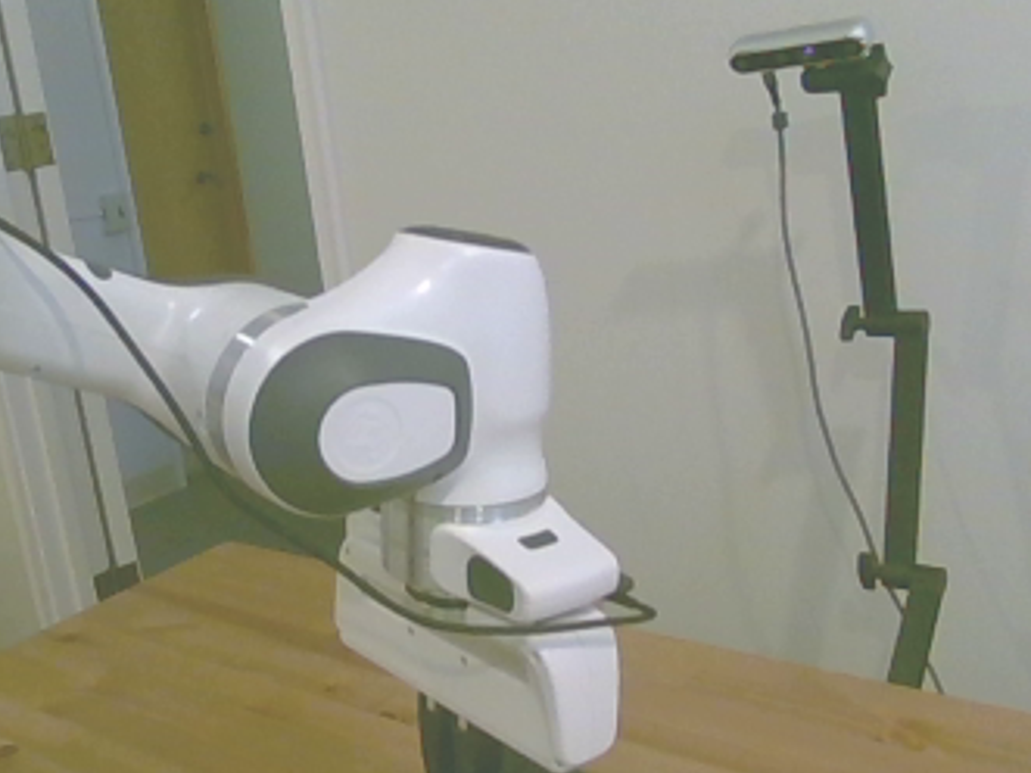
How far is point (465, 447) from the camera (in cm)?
56.7
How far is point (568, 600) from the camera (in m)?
0.57
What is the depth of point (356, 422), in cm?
53.1
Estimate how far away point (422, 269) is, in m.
0.57
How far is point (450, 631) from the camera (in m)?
0.64
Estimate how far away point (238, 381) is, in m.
0.54
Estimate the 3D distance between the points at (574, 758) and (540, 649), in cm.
5.7
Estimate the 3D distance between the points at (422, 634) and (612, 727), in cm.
11.8
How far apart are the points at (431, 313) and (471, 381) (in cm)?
3.7
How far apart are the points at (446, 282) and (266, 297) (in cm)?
9.3
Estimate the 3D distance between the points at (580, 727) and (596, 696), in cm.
1.6
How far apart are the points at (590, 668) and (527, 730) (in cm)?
4.9
